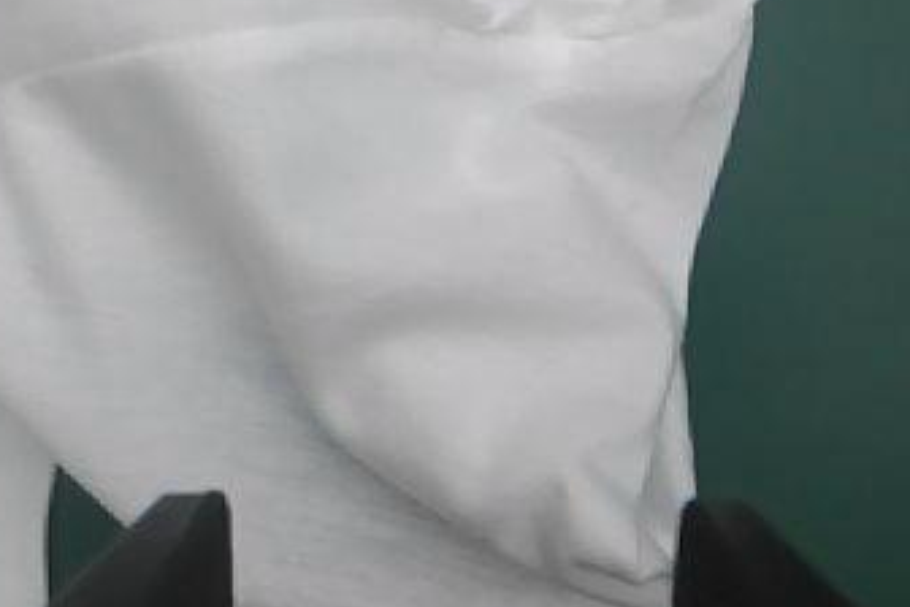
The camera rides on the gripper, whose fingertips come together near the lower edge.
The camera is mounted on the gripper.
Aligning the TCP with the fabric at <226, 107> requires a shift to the left.
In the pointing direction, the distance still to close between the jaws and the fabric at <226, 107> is 4.9 inches.
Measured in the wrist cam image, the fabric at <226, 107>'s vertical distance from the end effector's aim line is 0.5 inches up.
